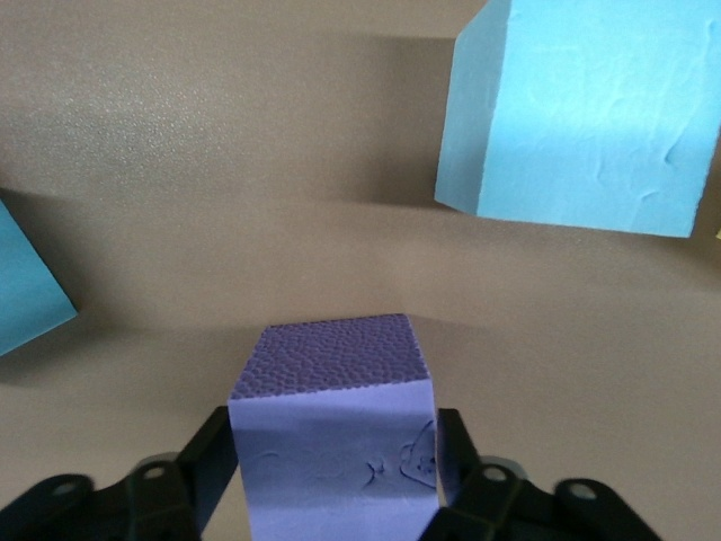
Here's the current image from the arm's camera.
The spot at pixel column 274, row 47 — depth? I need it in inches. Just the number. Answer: 6.2
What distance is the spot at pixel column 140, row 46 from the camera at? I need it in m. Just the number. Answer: 0.156
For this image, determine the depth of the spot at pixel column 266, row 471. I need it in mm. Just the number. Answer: 129
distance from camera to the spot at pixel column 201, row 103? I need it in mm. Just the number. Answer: 161
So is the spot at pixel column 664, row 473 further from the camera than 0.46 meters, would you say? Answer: No
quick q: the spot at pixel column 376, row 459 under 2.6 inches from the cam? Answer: No
